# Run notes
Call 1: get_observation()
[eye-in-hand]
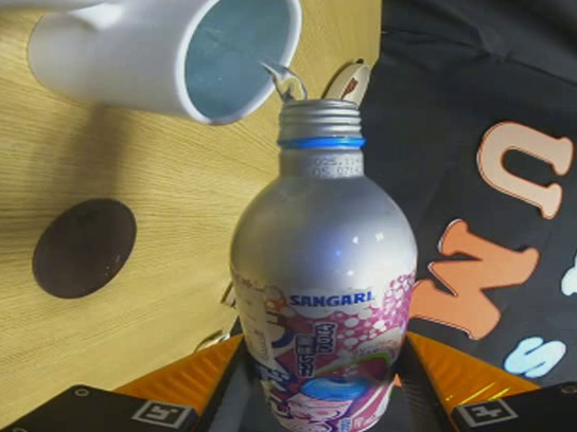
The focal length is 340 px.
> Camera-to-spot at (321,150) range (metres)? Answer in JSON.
{"estimate_m": 0.107}
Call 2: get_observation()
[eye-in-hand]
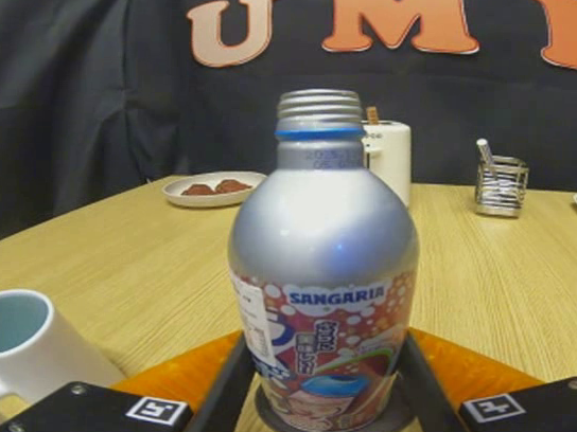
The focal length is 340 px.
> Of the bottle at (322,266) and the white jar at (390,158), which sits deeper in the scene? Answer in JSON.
{"estimate": "white jar"}
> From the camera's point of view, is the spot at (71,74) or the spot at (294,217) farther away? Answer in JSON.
{"estimate": "spot at (71,74)"}
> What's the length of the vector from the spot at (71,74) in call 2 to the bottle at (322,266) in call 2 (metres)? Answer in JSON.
{"estimate_m": 1.201}
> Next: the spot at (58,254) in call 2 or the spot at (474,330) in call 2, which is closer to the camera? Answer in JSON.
{"estimate": "spot at (474,330) in call 2"}
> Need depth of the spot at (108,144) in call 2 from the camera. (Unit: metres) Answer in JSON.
{"estimate_m": 1.019}
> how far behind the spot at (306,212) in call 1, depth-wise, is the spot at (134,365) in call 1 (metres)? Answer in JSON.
{"estimate_m": 0.267}
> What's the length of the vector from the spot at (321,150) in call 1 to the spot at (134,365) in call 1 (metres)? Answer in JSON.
{"estimate_m": 0.423}
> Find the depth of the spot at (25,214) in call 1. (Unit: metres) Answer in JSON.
{"estimate_m": 0.168}
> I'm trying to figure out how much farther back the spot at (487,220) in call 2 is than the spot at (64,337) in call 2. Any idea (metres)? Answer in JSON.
{"estimate_m": 0.351}
